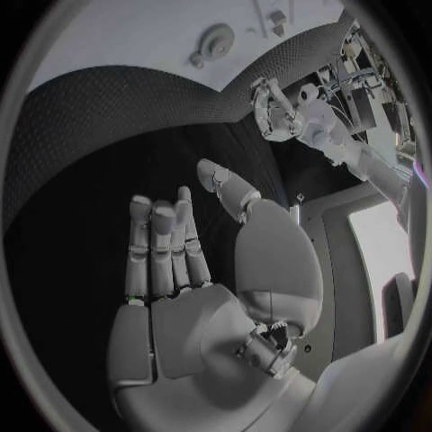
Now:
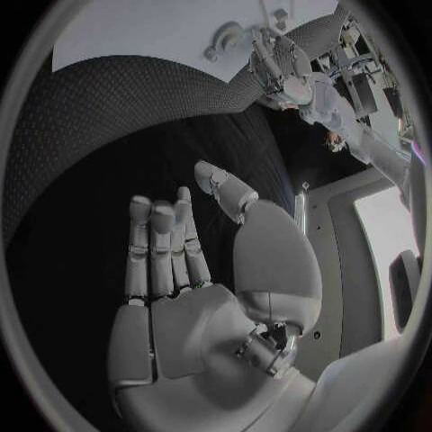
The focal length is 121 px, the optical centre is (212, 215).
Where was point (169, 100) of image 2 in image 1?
[155, 109]
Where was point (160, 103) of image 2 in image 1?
[145, 113]
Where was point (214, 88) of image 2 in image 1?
[206, 97]
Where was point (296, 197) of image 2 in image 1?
[291, 208]
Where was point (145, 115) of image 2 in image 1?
[128, 126]
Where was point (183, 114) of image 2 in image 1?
[172, 123]
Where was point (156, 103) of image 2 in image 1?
[140, 114]
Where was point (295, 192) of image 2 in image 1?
[290, 203]
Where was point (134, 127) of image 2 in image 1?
[118, 138]
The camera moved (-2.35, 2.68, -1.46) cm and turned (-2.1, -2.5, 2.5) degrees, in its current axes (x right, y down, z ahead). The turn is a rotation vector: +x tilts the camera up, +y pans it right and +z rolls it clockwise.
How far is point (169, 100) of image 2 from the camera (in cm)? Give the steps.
In image 1: (155, 109)
Lens distortion: too large to triangulate
Depth ≈ 22.1 cm
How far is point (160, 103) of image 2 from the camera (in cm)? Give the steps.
In image 1: (145, 113)
Lens distortion: too large to triangulate
Depth ≈ 20.5 cm
